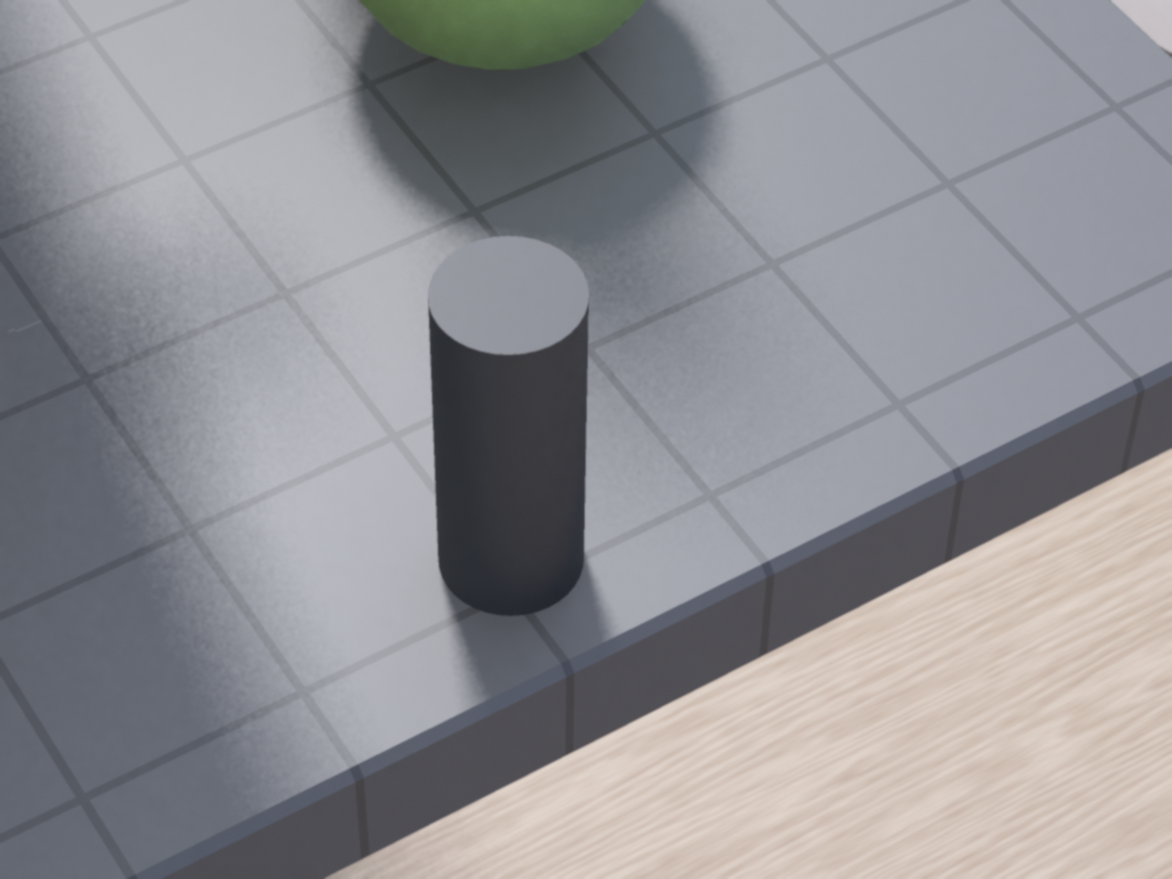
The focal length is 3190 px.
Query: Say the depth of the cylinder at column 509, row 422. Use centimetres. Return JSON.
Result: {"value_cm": 56.0}
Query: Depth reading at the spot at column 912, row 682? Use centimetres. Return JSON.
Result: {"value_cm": 145.9}
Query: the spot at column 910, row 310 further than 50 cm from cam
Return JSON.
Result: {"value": true}
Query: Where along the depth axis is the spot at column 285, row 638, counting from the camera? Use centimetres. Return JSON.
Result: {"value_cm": 59.9}
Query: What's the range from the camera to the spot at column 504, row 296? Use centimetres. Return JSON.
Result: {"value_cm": 55.5}
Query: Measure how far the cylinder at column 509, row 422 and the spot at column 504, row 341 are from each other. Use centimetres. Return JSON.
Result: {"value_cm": 1.8}
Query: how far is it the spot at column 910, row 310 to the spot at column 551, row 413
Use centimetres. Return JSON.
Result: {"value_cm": 12.0}
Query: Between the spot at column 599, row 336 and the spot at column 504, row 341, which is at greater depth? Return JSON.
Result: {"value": "spot at column 599, row 336"}
